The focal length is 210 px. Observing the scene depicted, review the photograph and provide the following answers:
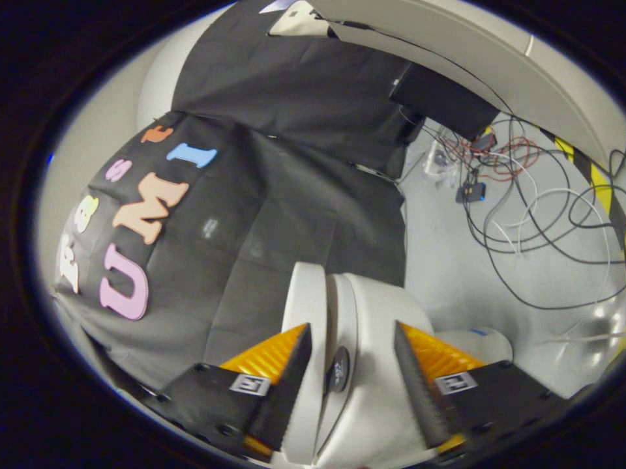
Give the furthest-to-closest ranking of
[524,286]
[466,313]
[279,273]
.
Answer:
[279,273] → [466,313] → [524,286]

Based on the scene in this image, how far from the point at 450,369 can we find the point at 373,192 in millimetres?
1036

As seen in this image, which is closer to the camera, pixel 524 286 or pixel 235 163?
pixel 524 286

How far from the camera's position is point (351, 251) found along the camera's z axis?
842 millimetres

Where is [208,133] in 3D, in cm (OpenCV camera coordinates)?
(-65.1, -67.1, 101.1)

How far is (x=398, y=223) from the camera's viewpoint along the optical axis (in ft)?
3.113

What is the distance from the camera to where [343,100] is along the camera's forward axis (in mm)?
881

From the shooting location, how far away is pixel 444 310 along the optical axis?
18.76 inches

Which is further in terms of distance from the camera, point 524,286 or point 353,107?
point 353,107

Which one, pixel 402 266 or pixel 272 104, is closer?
pixel 402 266

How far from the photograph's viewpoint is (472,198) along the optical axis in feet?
1.495

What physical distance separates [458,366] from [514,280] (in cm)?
38.7

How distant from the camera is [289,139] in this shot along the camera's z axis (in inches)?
43.48

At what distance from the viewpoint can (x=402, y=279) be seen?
81.6 cm

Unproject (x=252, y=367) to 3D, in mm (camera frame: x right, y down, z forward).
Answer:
(-34, 71, 81)

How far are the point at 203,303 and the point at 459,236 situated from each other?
865 millimetres

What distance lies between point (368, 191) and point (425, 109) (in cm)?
60.5

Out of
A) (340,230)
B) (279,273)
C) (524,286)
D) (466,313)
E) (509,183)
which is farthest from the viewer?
(340,230)

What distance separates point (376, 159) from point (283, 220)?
2.198 feet

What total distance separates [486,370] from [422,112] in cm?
64.1

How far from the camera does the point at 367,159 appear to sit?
3.648 ft

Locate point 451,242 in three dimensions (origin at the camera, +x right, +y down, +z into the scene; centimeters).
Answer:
(40.9, 2.5, 53.9)

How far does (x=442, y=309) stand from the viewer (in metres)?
0.487
